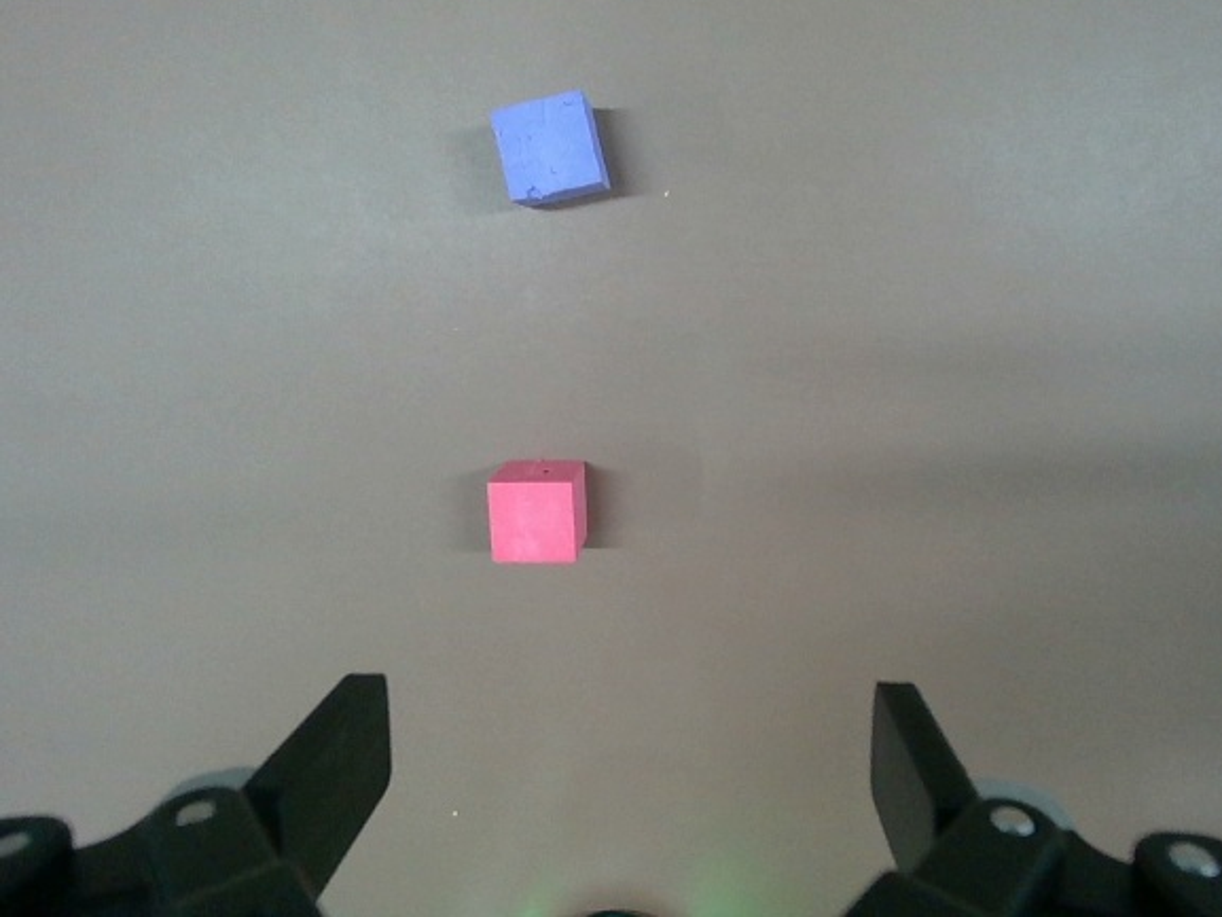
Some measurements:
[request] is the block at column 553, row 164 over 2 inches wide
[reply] yes
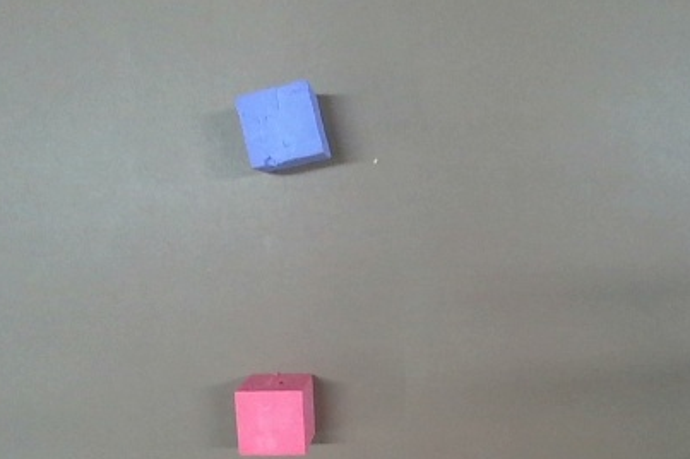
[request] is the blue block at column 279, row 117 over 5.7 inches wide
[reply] no
